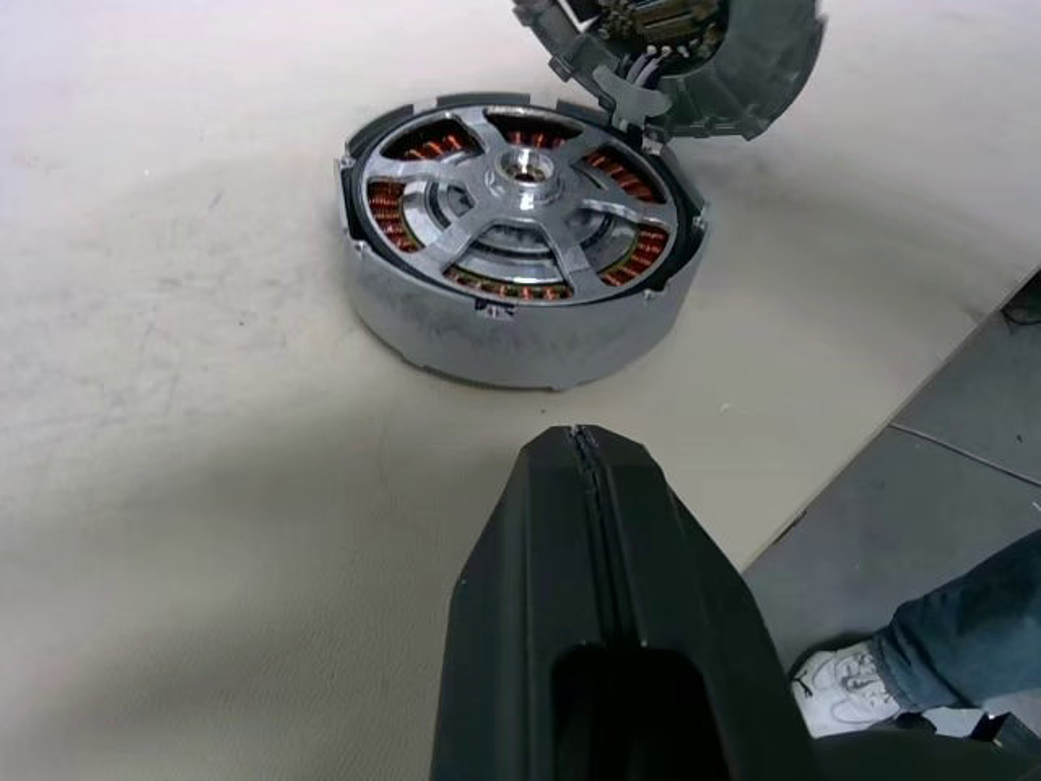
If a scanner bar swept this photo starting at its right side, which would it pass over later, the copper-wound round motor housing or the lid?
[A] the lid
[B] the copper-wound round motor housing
[B]
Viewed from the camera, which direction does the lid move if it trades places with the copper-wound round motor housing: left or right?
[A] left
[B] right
[A]
